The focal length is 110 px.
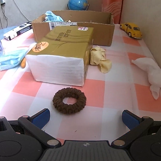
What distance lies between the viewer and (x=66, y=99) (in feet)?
0.560

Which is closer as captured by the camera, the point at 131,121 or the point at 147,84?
the point at 131,121

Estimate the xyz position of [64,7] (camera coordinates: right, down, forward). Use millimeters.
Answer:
(-198, -847, 1083)

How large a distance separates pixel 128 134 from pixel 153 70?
169 millimetres

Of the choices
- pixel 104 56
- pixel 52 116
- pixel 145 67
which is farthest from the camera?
pixel 104 56

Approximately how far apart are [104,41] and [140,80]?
13.9 centimetres

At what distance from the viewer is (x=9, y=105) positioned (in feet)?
0.532

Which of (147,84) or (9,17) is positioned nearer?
(147,84)

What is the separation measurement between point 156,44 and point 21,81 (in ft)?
1.143

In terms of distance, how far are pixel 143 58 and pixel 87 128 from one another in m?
0.171

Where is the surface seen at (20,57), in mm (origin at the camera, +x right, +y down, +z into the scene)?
(-128, -49, 211)

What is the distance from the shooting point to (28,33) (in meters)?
0.390

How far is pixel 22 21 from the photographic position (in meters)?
1.242

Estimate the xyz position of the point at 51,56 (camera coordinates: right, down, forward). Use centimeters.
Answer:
(-4.1, -3.5, 15.4)

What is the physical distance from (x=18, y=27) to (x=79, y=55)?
1.429ft

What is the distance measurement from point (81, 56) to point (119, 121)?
10.3cm

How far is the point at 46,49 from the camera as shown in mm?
165

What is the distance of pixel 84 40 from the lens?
18.2 cm

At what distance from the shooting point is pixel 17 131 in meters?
0.077

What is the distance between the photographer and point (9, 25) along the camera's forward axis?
1.281 meters

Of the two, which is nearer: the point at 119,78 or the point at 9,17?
the point at 119,78

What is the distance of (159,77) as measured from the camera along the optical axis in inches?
6.68

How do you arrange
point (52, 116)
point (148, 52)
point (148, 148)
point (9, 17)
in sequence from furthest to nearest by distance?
point (9, 17) > point (148, 52) > point (52, 116) > point (148, 148)
